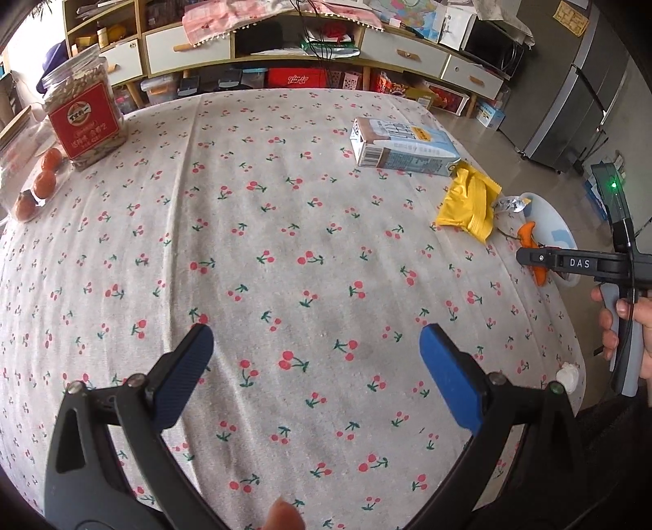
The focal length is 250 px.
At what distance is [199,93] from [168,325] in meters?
1.023

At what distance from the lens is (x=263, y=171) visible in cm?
22.5

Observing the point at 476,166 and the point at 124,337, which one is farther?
the point at 476,166

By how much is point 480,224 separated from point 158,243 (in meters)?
0.281

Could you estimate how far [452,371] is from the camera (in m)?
0.073

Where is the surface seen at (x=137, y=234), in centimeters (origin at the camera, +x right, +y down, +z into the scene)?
(-14.8, -1.8, 16.9)

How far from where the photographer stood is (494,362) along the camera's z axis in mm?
153

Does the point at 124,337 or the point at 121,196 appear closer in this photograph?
the point at 124,337

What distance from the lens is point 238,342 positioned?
0.146 metres

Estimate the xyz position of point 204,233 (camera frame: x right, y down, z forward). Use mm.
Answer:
(-86, -18, 181)

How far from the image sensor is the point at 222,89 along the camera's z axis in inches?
31.29

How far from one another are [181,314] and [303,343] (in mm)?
83

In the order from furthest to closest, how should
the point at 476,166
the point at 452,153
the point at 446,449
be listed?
the point at 476,166 → the point at 452,153 → the point at 446,449

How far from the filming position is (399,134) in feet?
0.741

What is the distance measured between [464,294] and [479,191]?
0.120 metres

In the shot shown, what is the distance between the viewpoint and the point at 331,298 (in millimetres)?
170

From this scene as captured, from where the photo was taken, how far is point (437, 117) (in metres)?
1.086

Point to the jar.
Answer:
(84, 114)
